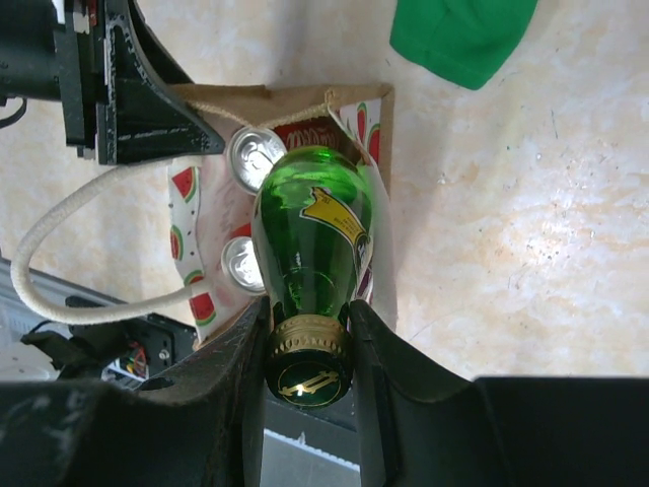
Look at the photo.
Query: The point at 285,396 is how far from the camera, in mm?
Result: 120 mm
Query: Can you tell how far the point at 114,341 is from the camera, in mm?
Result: 564 mm
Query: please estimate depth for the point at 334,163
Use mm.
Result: 189 mm
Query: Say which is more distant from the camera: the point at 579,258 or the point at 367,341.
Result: the point at 579,258
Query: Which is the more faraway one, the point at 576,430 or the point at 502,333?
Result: the point at 502,333
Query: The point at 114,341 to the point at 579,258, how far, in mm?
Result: 585 mm
